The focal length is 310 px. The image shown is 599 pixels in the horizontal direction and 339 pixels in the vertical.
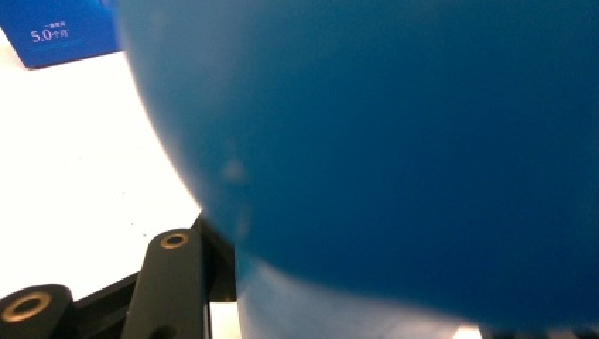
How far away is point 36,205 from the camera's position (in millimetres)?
196

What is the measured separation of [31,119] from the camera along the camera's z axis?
0.264m

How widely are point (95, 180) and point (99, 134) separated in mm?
55

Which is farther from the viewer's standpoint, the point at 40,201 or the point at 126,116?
the point at 126,116

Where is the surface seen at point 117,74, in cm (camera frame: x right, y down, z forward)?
(-19.3, -10.1, 32.5)

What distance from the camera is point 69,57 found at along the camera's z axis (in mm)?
339

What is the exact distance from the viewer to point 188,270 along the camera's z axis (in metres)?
0.064

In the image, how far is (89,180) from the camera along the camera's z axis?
0.213 meters

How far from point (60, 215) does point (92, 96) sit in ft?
0.488

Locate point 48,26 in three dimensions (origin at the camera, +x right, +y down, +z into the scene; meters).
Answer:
(-0.258, -0.147, 0.314)

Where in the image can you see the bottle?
[394, 154]

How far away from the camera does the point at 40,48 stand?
321 mm

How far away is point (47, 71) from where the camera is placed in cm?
32.7

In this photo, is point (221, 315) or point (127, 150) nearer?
point (221, 315)

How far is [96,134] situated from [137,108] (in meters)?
0.044

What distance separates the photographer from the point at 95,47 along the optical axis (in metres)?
0.347

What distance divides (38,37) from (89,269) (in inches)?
11.31

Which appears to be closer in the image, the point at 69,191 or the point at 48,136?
the point at 69,191
